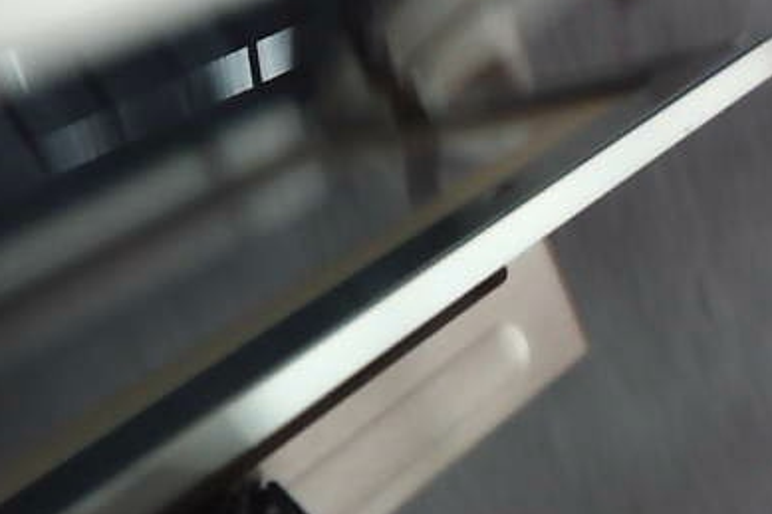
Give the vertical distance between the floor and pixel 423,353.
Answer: Roughly 174 millimeters.
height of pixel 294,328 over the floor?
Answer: Roughly 184 millimeters.
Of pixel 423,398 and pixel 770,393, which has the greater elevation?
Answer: Pixel 423,398.
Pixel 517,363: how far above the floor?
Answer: Roughly 168 millimeters.
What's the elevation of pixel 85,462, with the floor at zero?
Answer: Roughly 182 millimeters.
